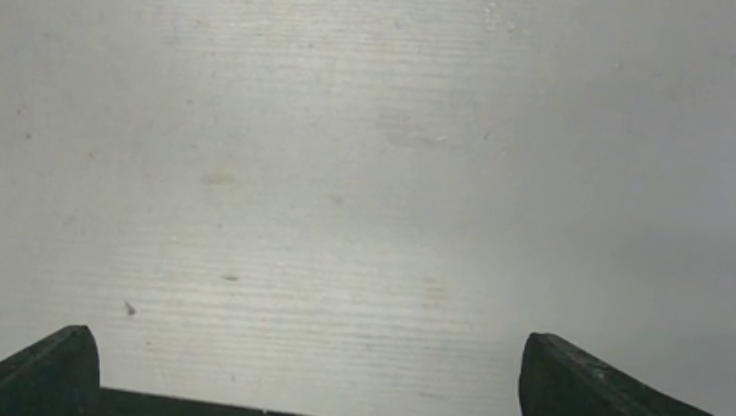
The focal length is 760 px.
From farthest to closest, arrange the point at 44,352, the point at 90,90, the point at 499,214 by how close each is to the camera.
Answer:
the point at 90,90 → the point at 499,214 → the point at 44,352

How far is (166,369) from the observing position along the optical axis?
1.084 feet

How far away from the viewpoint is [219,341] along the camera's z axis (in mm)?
325

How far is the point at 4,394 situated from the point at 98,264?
0.241 m

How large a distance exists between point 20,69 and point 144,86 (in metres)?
0.060

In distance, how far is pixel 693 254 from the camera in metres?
0.291

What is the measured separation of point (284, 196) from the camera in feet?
1.032

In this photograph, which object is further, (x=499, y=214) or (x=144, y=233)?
(x=144, y=233)

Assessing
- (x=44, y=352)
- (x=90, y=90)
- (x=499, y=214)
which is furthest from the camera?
(x=90, y=90)

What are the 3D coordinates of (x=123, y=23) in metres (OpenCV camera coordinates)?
(-0.104, -0.078, 0.319)

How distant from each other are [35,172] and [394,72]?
6.51 inches

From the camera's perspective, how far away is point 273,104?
1.024 feet

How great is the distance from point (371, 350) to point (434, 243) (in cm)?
5.2

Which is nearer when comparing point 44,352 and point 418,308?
point 44,352

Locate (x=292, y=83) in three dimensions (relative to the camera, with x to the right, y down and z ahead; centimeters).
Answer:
(-3.1, -5.0, 31.0)

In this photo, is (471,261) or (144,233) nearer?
(471,261)

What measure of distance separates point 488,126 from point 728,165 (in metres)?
0.088

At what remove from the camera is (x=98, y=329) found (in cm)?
33.4

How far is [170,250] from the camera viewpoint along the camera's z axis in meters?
0.325

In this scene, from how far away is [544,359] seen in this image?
0.133 m

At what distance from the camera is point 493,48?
0.973 ft

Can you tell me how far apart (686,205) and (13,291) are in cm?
28.9

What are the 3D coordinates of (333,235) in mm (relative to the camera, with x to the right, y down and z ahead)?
(-15, 11, 313)
